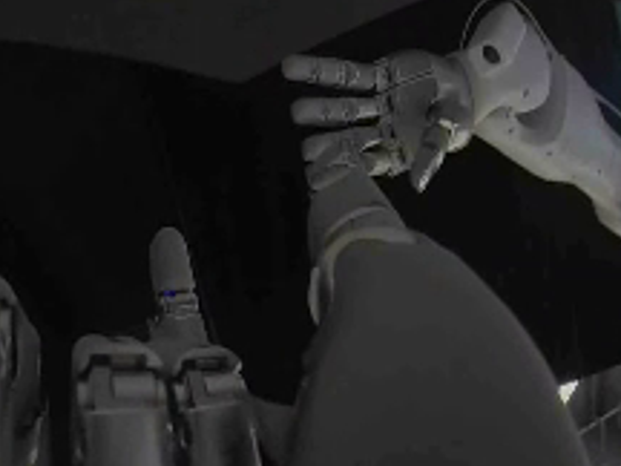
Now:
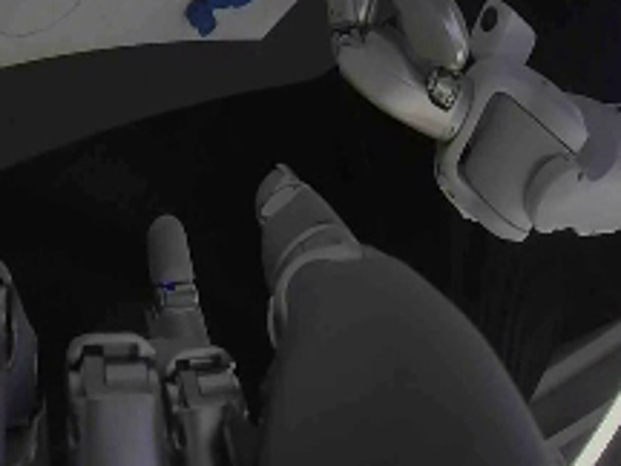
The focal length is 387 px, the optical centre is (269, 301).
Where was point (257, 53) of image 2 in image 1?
[157, 6]
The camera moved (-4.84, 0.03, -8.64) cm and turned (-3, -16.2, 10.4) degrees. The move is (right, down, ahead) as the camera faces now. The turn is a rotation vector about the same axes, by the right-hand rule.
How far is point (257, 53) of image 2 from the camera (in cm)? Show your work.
Same point in image 1: (157, 6)
Lens distortion: too large to triangulate
Depth ≈ 47.0 cm
